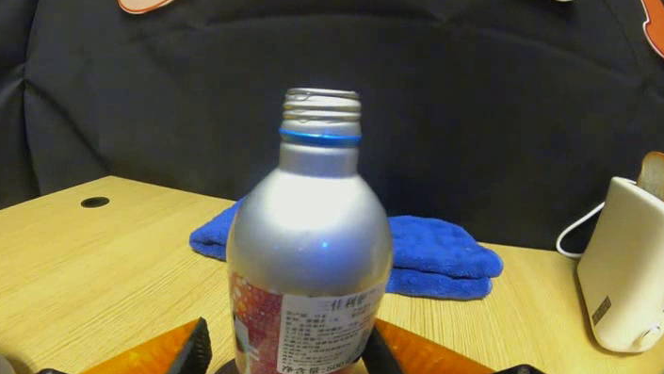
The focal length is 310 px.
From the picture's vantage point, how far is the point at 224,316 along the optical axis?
0.216 m

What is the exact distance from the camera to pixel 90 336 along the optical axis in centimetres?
15.4

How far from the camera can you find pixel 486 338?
0.717ft

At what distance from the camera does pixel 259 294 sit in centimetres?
8.9

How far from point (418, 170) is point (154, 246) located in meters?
0.355

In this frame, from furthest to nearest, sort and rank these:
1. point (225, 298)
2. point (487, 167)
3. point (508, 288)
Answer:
point (487, 167)
point (508, 288)
point (225, 298)

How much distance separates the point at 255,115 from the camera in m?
0.418

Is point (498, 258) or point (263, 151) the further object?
point (263, 151)

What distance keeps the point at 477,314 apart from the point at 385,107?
28.9 centimetres

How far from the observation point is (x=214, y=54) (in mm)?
392

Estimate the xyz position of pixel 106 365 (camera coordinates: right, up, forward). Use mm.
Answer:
(-83, -80, 73)

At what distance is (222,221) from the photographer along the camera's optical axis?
32.5 cm

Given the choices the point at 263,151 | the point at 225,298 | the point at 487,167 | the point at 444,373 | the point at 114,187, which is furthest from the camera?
the point at 114,187

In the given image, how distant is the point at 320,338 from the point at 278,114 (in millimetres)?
368

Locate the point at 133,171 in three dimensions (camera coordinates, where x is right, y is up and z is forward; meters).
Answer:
(-0.428, 0.041, 0.556)

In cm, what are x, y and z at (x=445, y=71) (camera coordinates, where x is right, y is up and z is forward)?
(14.2, 15.5, 32.3)

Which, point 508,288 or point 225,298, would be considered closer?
point 225,298

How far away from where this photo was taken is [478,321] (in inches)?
9.58

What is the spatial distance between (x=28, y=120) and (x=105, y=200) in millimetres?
556

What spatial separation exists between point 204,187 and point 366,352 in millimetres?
461

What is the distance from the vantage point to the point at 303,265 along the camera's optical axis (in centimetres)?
8.4

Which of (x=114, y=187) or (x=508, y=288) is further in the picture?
(x=114, y=187)

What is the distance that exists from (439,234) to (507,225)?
13.1 centimetres
